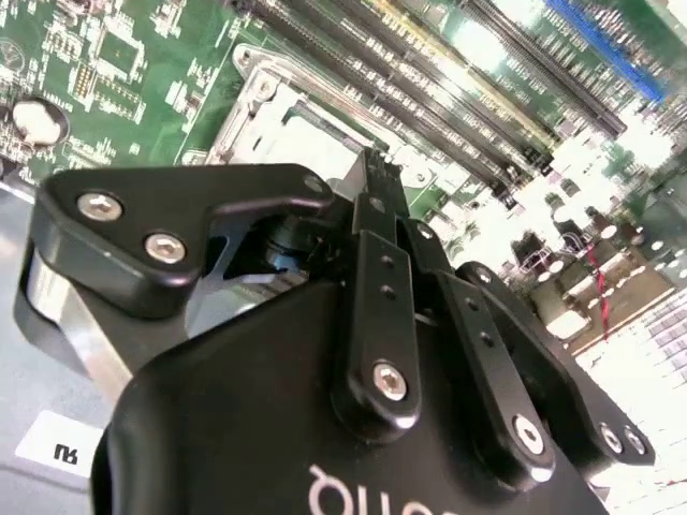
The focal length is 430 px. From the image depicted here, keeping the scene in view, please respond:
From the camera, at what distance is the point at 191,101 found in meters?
0.191

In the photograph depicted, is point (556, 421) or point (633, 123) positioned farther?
point (633, 123)

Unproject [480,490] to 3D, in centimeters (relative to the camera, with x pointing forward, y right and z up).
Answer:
(6.8, 2.2, -3.8)

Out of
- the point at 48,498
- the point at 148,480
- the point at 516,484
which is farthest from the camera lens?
the point at 48,498

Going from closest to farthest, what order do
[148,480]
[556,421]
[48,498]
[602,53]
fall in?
1. [148,480]
2. [556,421]
3. [48,498]
4. [602,53]

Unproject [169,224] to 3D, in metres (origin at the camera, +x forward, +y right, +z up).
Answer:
(0.080, -0.032, 0.006)

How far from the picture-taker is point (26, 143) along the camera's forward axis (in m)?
0.206

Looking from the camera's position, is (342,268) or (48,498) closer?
(342,268)

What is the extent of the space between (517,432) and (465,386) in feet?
0.042

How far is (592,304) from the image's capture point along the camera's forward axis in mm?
226

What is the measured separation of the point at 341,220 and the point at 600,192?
15.4 centimetres

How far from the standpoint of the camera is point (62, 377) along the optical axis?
17.0cm

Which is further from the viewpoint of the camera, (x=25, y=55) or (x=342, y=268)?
(x=25, y=55)

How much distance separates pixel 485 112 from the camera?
185mm

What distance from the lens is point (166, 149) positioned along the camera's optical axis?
205 millimetres

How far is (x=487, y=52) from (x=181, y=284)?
0.159m

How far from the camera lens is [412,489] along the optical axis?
6.2 centimetres

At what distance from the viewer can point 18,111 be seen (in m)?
0.191

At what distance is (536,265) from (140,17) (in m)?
0.218

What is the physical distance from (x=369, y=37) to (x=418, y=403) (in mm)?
150

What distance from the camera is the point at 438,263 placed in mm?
120

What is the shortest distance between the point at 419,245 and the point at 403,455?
0.068m

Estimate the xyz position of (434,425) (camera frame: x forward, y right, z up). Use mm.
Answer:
(75, 16, -30)
